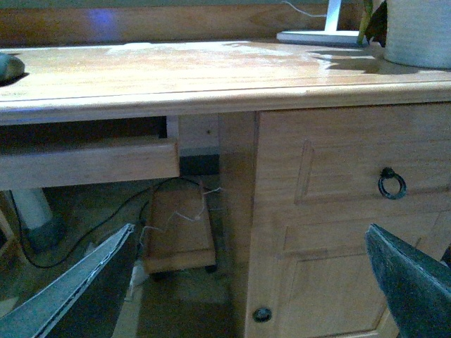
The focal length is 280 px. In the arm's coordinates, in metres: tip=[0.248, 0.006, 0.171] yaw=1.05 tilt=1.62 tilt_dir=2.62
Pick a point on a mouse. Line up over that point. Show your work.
Mouse: at (11, 65)
Where the gripper would land: (247, 265)
Gap right in the picture ≈ -0.291 m
Gap up in the picture ≈ 0.314 m
Picture right, in the arm's axes = (cos(yaw), sin(yaw)) = (cos(1.05), sin(1.05)) = (0.498, 0.867)
Picture up, in the arm's axes = (-sin(yaw), cos(yaw)) = (-0.867, 0.498)
Move = gap right · picture right + gap up · picture up = -0.291 · (0.498, 0.867) + 0.314 · (-0.867, 0.498) = (-0.417, -0.096) m
Target = tip + move = (0.248, 0.006) + (-0.417, -0.096) = (-0.169, -0.090) m
Length of the move = √((-0.417)² + (-0.096)²) = 0.428 m
Lined up before the move (within 0.02 m)? 0.428 ≥ 0.02, so no
